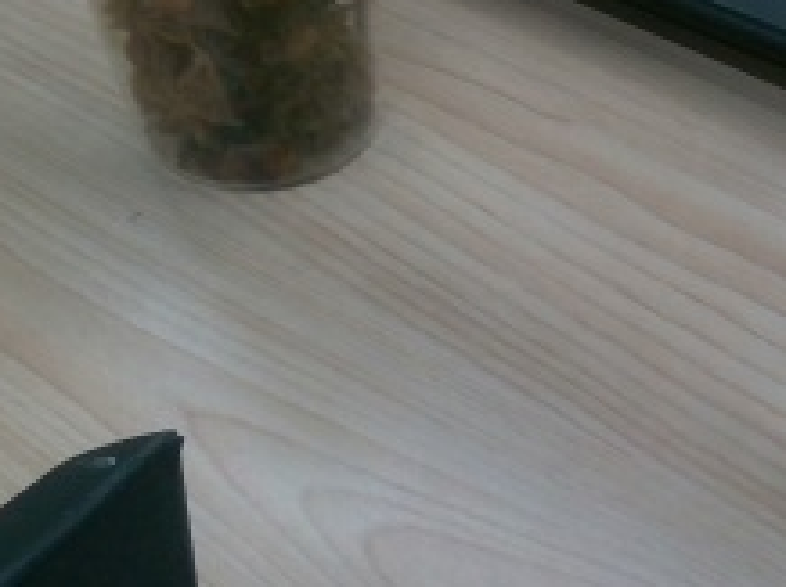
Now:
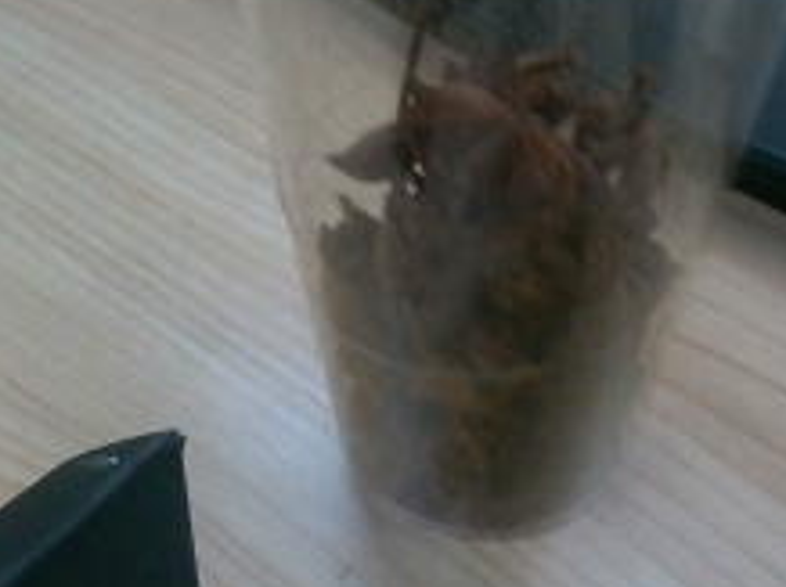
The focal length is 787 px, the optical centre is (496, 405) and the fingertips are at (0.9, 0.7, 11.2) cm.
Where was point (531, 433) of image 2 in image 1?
[289, 65]
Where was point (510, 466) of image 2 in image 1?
[266, 105]
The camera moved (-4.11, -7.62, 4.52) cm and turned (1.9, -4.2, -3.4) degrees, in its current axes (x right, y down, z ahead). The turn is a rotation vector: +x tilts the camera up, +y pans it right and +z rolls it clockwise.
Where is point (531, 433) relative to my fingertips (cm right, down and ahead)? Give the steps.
In image 1: (289, 65)
Lens distortion: small
With the camera's turn undone = (289, 65) rotated by (-1.9, 4.2, 3.4) degrees = (371, 91)
Shift in y = 91 − 433 = -342 px
Pixels from centre = 91 − 405 = -314 px
Depth = (focal length × move down − pixels from centre × move ahead) / shift = (787 × (-7.62) − (-314) × 4.52) / (-342) = (-5996.94 − (-1419.28)) / (-342) = -4577.66 / (-342) = 13.4 cm
Right of the camera = (x − centre x) × depth / focal length = (531 − 496) × 13.4 / 787 = 0.6 cm
Down from the camera = (y − centre y) × depth / focal length = (433 − 405) × 13.4 / 787 = 0.5 cm
From the fingertips = (right, down, depth) − fingertips = (0.6, 0.5, 13.4) − (0.9, 0.7, 11.2) = (-0.3, -0.2, 2.2) cm
Is that point where the fingertips would close? no
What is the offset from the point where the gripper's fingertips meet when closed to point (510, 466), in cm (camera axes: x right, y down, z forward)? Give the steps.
In image 1: (266, 105)
Lens distortion: small
With the camera's turn undone = (266, 105) rotated by (-1.9, 4.2, 3.4) degrees = (346, 128)
Shift in y = 128 − 466 = -338 px
Pixels from centre = 128 − 405 = -277 px
Depth = (focal length × move down − pixels from centre × move ahead) / shift = (787 × (-7.62) − (-277) × 4.52) / (-338) = (-5996.94 − (-1252.04)) / (-338) = -4744.9 / (-338) = 14.0 cm
Right of the camera = (x − centre x) × depth / focal length = (510 − 496) × 14.0 / 787 = 0.2 cm
Down from the camera = (y − centre y) × depth / focal length = (466 − 405) × 14.0 / 787 = 1.1 cm
From the fingertips = (right, down, depth) − fingertips = (0.2, 1.1, 14.0) − (0.9, 0.7, 11.2) = (-0.7, 0.4, 2.8) cm
Is that point where the fingertips would close? no
